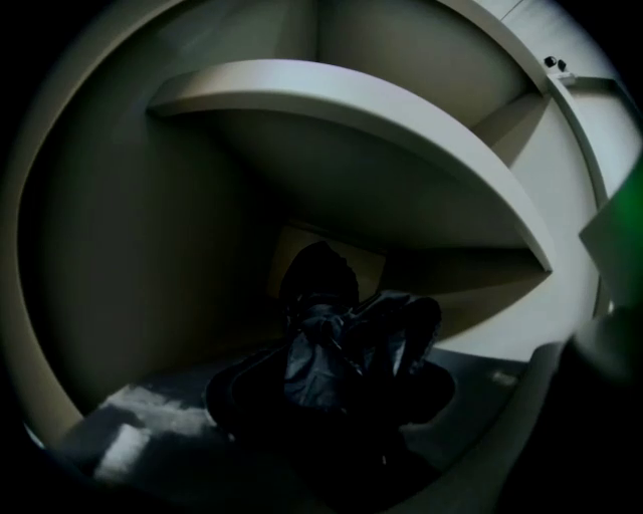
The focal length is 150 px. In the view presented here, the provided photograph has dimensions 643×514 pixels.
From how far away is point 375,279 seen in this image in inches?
14.73

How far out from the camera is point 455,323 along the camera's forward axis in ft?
0.472

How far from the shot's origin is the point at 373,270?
37.3 centimetres

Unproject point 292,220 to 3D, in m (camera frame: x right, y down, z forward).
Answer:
(-0.073, -0.090, 0.347)

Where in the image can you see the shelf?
(402, 130)

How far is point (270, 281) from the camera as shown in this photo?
354mm

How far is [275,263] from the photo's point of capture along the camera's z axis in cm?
35.2

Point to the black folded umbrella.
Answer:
(342,342)

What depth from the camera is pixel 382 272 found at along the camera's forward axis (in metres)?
0.374

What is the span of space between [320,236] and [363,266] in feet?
0.421

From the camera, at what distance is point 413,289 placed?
250mm

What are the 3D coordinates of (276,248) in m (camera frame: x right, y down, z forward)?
(-0.112, -0.023, 0.350)

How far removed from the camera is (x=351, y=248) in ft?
1.199

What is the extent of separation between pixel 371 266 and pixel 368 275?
2.4 cm

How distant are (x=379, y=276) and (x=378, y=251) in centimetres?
6.5
